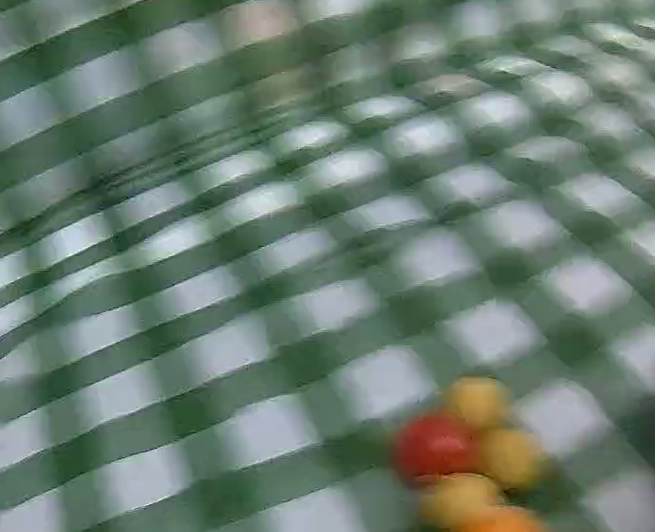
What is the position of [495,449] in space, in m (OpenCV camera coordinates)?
(0.072, 0.073, 0.284)

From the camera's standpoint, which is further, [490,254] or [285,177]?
[285,177]

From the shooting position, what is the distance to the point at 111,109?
0.491m

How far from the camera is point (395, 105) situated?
0.542m

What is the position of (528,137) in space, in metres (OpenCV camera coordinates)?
(0.144, -0.094, 0.487)

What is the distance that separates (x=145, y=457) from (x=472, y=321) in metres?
0.178

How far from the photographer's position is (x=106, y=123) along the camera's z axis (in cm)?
49.2

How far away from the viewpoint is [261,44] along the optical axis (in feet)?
1.700

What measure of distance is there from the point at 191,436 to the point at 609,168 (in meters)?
0.318

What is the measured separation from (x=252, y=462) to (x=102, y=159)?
11.13 inches

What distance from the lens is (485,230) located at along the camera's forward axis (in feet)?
1.367

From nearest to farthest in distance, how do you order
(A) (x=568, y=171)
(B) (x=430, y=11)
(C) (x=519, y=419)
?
1. (C) (x=519, y=419)
2. (A) (x=568, y=171)
3. (B) (x=430, y=11)

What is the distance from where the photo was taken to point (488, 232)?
41.5cm

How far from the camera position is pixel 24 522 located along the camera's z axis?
0.296 metres

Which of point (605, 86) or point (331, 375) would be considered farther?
point (605, 86)

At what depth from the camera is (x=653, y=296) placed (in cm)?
35.5

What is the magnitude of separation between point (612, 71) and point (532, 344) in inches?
12.12

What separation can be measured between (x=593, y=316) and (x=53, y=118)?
14.70 inches

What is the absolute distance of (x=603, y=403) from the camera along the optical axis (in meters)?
0.313

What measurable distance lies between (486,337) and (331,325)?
8.2 centimetres

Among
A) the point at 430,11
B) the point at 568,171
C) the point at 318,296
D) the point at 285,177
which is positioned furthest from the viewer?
the point at 430,11

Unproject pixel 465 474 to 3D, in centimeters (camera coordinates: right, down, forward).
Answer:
(5.9, 8.3, 28.1)

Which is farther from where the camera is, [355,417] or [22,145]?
[22,145]
